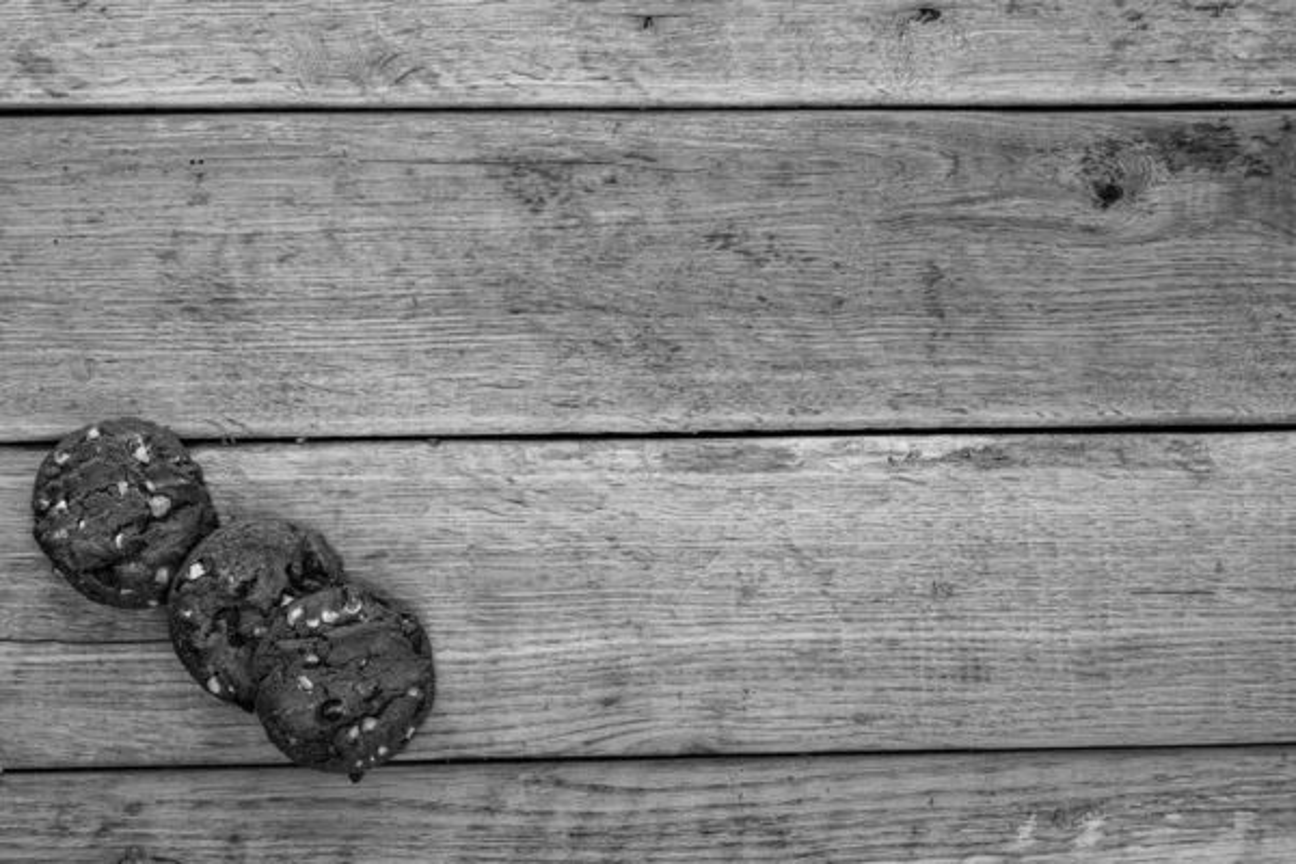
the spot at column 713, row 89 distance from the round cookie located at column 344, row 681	270 millimetres
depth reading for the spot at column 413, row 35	936 millimetres
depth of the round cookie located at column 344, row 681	893 millimetres
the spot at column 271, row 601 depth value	904 millimetres
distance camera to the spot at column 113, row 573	905 millimetres
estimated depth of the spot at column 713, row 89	944 millimetres
